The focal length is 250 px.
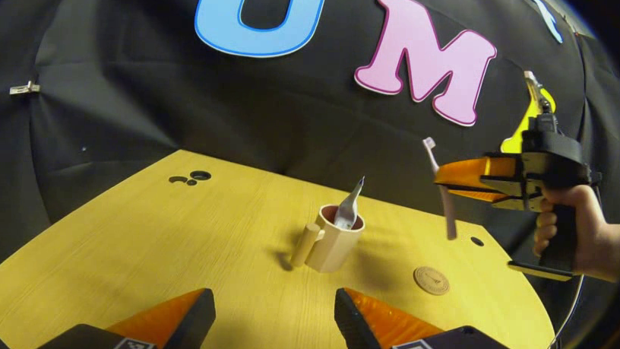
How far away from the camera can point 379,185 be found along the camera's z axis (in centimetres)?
66.1

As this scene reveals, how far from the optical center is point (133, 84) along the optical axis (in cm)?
46.4

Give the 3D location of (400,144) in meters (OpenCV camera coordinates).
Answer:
(0.230, -0.088, 0.586)

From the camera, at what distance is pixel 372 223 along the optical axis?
560 mm

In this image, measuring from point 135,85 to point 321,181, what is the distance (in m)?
0.58

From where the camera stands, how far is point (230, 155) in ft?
2.11

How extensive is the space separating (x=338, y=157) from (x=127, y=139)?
1.924ft

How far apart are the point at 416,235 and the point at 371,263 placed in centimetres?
20.8

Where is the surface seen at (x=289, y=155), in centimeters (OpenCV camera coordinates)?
(-5.2, -5.7, 63.5)

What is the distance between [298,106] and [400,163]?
1.007 ft

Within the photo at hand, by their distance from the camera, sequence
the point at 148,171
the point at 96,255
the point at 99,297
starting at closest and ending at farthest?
the point at 99,297 < the point at 96,255 < the point at 148,171

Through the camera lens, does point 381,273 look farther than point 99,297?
Yes

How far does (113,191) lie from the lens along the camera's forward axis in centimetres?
37.5

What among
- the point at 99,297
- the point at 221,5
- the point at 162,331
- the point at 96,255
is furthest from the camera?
the point at 221,5

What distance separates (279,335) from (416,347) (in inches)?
9.23

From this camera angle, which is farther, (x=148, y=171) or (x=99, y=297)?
(x=148, y=171)

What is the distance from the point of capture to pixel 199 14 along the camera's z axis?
0.39 m

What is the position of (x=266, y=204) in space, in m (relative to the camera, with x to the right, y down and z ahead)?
(-0.094, 0.073, 0.516)

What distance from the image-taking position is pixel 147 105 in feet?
1.69

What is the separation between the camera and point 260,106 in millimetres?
555

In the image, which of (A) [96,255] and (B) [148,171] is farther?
(B) [148,171]

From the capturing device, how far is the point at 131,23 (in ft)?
1.23

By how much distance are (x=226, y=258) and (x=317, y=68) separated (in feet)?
1.53
